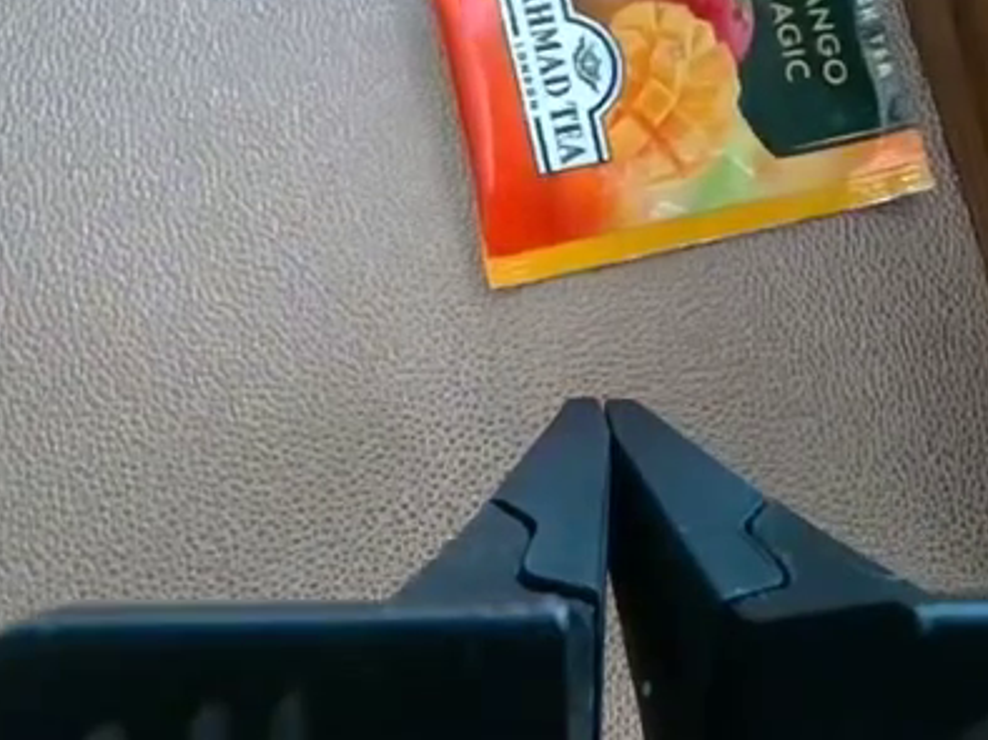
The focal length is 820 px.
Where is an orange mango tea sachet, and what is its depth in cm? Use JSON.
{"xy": [685, 104], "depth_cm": 14.1}
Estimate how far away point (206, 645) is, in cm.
3.4
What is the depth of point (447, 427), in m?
0.132
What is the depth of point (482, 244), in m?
0.136
